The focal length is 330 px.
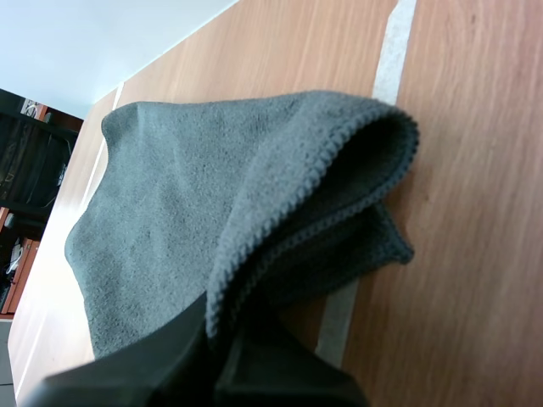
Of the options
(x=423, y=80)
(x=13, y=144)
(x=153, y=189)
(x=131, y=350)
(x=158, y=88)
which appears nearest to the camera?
(x=131, y=350)

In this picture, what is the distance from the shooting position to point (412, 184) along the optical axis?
110mm

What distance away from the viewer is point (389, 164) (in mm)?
103

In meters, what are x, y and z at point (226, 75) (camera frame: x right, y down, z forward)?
(-0.036, -0.096, 0.240)

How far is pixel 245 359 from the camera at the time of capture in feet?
0.210

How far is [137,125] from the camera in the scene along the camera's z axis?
0.305m

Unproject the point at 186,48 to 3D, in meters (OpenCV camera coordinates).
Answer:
(-0.087, -0.155, 0.320)

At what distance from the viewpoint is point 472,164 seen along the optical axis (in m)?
0.099

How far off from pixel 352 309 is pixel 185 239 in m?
0.111

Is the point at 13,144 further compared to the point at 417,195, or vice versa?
the point at 13,144

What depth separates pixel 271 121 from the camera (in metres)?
0.155

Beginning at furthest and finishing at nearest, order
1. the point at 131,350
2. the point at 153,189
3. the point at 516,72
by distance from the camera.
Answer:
the point at 153,189, the point at 516,72, the point at 131,350

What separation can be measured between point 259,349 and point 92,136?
22.55 inches

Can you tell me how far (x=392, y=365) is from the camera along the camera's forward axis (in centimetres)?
10.0

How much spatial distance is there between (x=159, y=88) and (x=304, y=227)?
0.310 m

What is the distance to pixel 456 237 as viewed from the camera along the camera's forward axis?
9.7 cm

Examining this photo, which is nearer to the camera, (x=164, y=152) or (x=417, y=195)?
(x=417, y=195)

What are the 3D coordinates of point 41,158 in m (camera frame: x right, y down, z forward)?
(-1.207, -0.251, 1.684)

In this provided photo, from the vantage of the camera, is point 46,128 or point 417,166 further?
point 46,128

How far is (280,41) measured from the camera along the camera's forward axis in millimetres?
198

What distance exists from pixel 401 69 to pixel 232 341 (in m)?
0.115

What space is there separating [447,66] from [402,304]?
0.083 metres

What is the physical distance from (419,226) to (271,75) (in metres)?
0.132
